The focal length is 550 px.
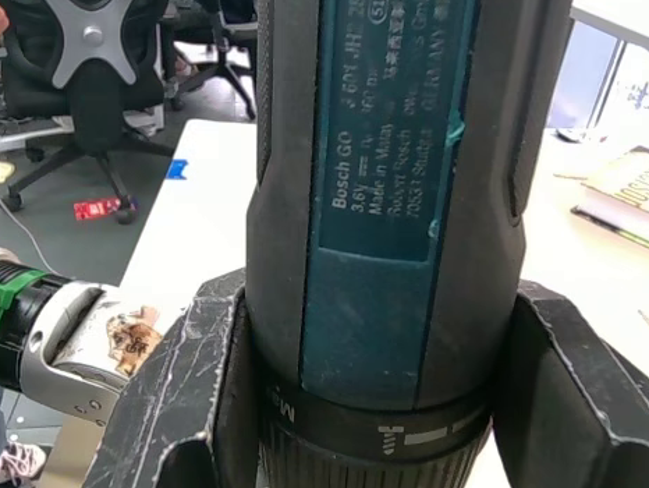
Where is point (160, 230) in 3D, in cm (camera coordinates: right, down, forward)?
(-13.3, -1.1, 45.0)

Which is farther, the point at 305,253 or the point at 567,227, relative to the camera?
the point at 567,227

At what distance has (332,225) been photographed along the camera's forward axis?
0.062m

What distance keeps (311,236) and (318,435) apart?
2.8 cm

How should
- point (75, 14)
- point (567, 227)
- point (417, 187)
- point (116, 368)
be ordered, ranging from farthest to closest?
point (75, 14) → point (567, 227) → point (116, 368) → point (417, 187)

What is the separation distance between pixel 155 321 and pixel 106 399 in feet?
0.119

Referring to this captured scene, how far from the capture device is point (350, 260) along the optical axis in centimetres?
6.3

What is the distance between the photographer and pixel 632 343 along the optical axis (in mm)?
379

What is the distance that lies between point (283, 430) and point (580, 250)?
0.460 metres

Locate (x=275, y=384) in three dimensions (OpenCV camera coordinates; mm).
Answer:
(-7, 19, 74)

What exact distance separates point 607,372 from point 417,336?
2.2 cm

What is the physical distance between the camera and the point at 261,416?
0.080 metres

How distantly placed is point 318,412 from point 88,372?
18.1 cm

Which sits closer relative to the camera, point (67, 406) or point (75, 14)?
point (67, 406)

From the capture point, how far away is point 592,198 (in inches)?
20.52

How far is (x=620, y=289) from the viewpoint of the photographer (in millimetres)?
433

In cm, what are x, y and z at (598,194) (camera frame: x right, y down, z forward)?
(26.1, -4.7, 51.8)

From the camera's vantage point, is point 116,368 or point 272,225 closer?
point 272,225

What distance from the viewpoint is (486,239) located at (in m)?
0.062

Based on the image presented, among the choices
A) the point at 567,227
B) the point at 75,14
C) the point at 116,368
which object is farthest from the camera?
the point at 75,14

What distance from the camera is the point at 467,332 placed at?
0.220 ft

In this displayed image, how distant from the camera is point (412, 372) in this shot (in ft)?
0.222

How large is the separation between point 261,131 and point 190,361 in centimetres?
2.8
